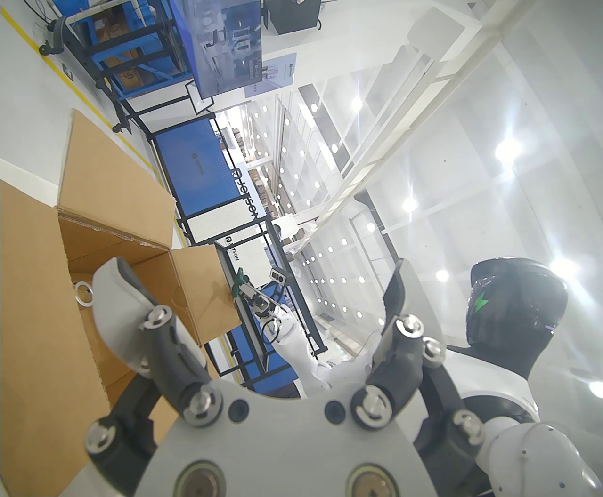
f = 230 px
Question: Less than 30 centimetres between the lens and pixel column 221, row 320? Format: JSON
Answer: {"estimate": false}

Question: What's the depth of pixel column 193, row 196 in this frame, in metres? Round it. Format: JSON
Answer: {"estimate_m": 3.39}

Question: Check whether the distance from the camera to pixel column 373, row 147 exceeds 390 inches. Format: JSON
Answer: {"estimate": false}

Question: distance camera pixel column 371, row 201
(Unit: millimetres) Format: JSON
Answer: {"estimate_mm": 5988}

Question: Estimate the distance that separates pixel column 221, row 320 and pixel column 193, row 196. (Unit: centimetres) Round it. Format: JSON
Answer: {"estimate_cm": 327}

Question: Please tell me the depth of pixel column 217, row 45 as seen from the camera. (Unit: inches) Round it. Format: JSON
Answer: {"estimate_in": 83}

